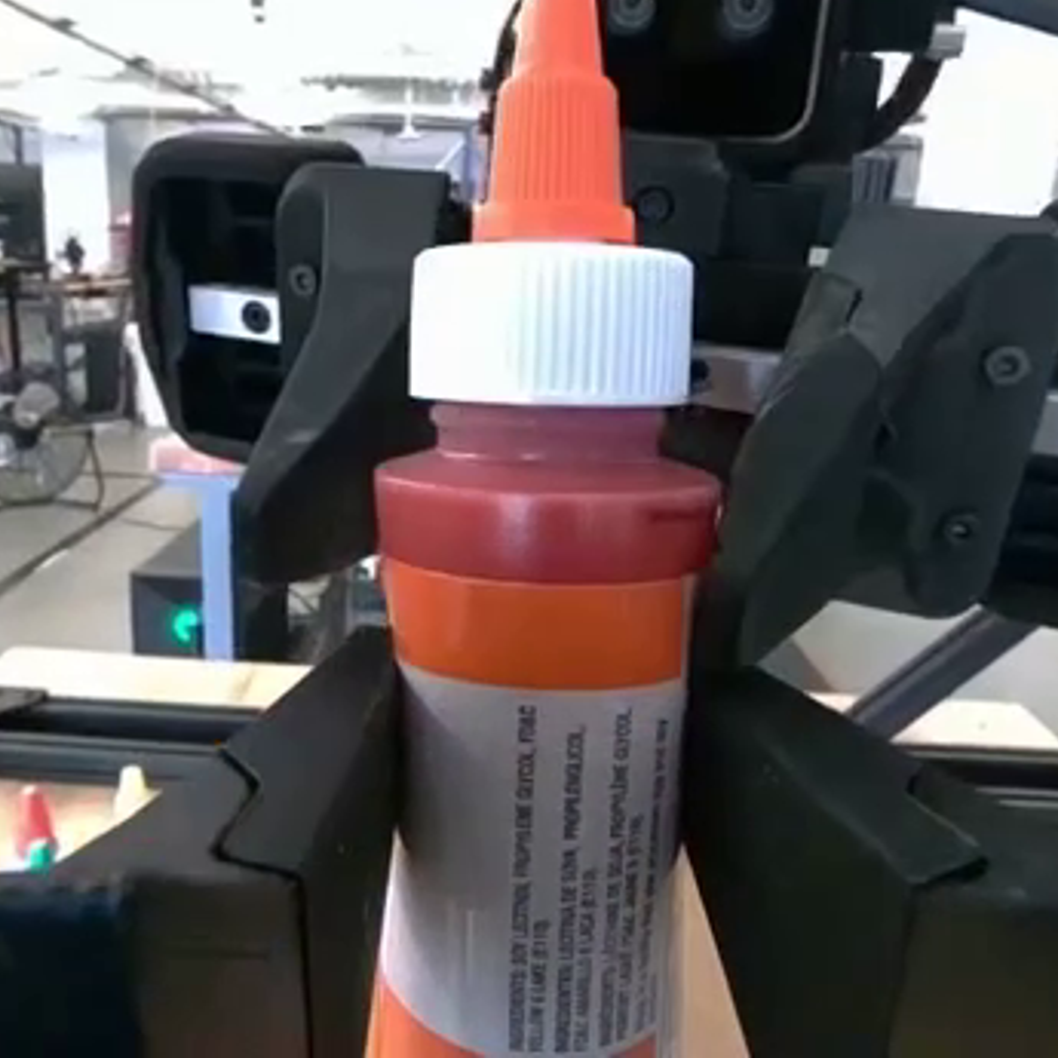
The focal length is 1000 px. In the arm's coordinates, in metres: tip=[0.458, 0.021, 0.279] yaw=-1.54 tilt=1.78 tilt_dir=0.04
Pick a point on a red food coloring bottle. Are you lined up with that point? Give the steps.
Red food coloring bottle: at (547, 568)
Going straight down, the gripper lands at: (558, 687)
Offset right in the image ≈ -0.004 m
Offset up in the image ≈ -0.019 m (measured parallel to the ground, though from here the point appears above the landing spot)
Image right, in the arm's axes = (cos(yaw), sin(yaw)) = (cos(-1.54), sin(-1.54)) = (0.031, -1.000)
Image up, in the arm's axes = (-sin(yaw), cos(yaw)) = (1.000, 0.031)
Move = offset right * image right + offset up * image up = -0.004 * (0.031, -1.000) + (-0.019) * (1.000, 0.031) = (-0.019, 0.003) m
New position = tip + move = (0.458, 0.021) + (-0.019, 0.003) = (0.439, 0.024) m
Distance to move = sqrt((-0.019)^2 + 0.003^2) = 0.019 m
Lined up (within 0.02 m)? 0.019 < 0.02, so yes
